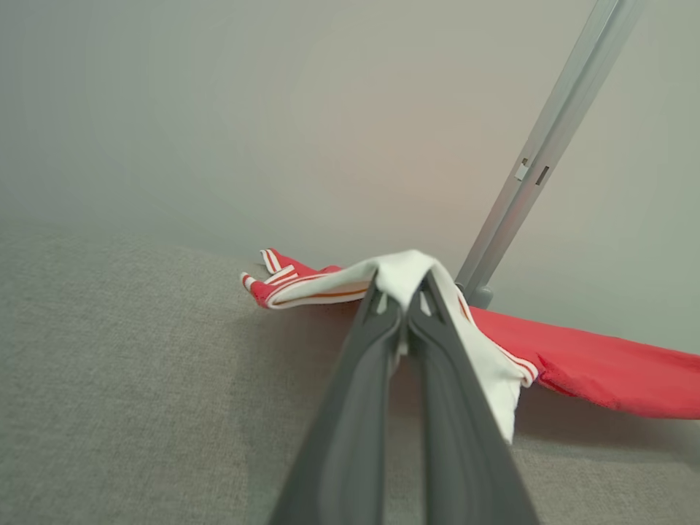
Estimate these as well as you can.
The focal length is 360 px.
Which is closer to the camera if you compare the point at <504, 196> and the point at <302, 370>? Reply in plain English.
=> The point at <302, 370>, I think.
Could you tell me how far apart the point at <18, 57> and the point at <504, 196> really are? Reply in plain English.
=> They're about 74.3 centimetres apart.
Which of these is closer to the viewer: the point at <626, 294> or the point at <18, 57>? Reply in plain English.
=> It's the point at <18, 57>.
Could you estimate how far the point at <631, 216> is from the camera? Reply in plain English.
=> Its depth is about 61.5 centimetres.
